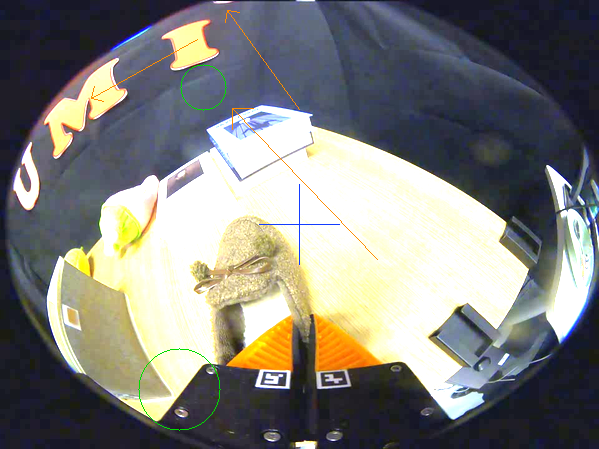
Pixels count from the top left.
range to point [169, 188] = 16.4 in
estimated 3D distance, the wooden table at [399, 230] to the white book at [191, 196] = 14.2 in
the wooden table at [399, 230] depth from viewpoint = 9.3 in
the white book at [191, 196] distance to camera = 13.9 in
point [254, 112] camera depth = 16.9 in
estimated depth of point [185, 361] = 7.0 in
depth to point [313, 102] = 26.1 in
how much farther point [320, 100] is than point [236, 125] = 10.7 in
